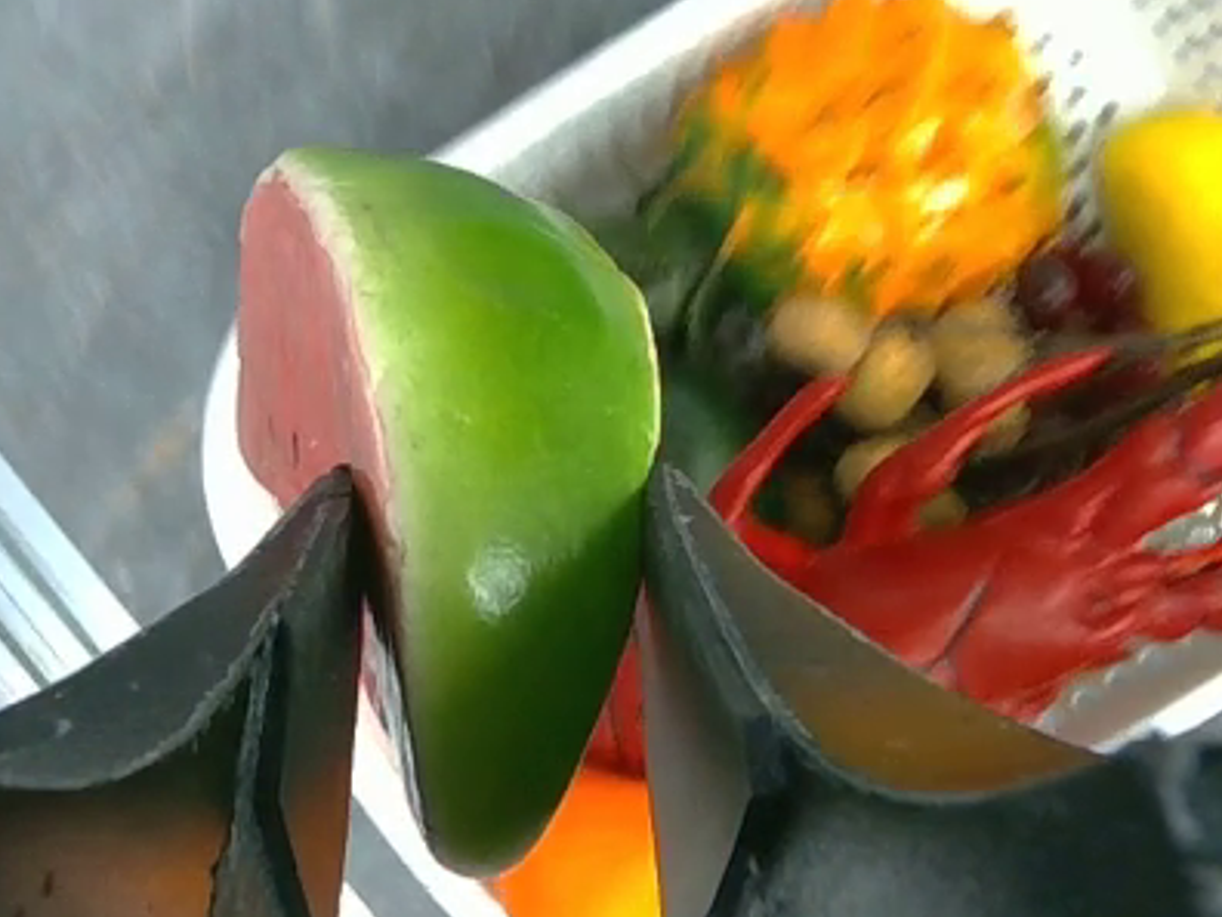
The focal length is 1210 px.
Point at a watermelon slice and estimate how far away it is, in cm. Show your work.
Pixel: (442, 338)
Edge pixels: (448, 168), (448, 866)
Apparent size = 866 - 168 = 698 px
Actual size ≈ 8.3 cm
Distance = focal length * actual size / apparent size = 1210 * 8.3 / 698 = 14.4 cm
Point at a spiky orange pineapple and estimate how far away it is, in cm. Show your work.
Pixel: (874, 159)
Edge pixels: (747, 267), (1019, 44)
Apparent size = sqrt((1019 - 747)^2 + (267 - 44)^2) = 352 px
Actual size ≈ 9.7 cm
Distance = focal length * actual size / apparent size = 1210 * 9.7 / 352 = 33.3 cm
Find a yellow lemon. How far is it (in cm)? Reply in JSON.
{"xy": [1217, 208], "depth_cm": 36.4}
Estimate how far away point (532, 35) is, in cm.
42.4
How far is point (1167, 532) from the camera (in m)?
0.310
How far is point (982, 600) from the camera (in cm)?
29.9
